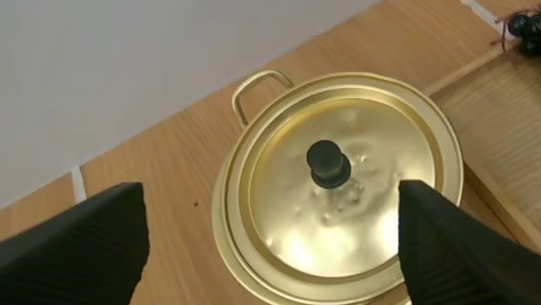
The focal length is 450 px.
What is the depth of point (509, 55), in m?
0.401
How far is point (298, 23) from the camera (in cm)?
47.4
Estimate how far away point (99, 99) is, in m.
0.422
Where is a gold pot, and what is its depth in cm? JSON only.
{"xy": [306, 203], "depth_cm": 29.7}
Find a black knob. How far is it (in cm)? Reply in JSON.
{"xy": [329, 165], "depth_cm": 28.1}
